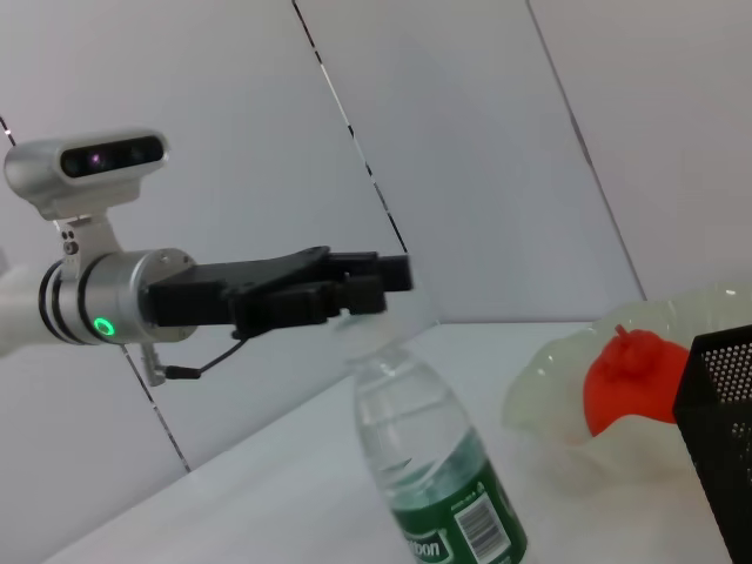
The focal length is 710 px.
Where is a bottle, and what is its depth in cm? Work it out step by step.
Position in the image: (438, 471)
Endpoints: (372, 475), (473, 427)
Apparent size = sqrt((473 - 372)^2 + (475 - 427)^2) = 112 px
Real size ≈ 5.8 cm
Depth = focal length * real size / apparent size = 710 * 5.8 / 112 = 36.8 cm
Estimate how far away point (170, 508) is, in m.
0.80
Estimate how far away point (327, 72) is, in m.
0.99
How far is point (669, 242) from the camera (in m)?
0.63
